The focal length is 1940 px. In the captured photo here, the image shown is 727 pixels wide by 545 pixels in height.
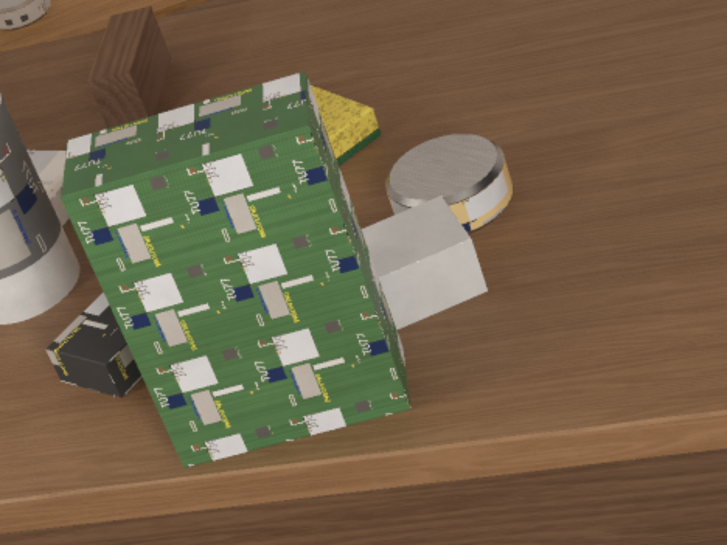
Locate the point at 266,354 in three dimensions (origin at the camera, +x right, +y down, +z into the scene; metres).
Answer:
(-0.059, 0.050, 1.176)

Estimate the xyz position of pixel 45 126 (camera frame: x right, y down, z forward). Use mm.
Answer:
(-271, -125, 1641)

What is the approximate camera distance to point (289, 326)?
116.5 centimetres

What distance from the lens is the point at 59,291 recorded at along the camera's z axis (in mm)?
1417

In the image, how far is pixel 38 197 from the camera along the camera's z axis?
139.0 cm

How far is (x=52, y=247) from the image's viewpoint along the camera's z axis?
4.609 ft

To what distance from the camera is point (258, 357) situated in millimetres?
1177

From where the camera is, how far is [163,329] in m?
1.160

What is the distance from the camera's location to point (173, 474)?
122.3 centimetres

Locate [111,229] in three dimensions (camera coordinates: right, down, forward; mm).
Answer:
(-146, -25, 1116)

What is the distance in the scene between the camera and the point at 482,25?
1563 millimetres

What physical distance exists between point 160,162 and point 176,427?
0.191 m

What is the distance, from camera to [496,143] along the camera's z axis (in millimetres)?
1362

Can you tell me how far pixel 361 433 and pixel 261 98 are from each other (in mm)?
223

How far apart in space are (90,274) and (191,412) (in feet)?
0.891
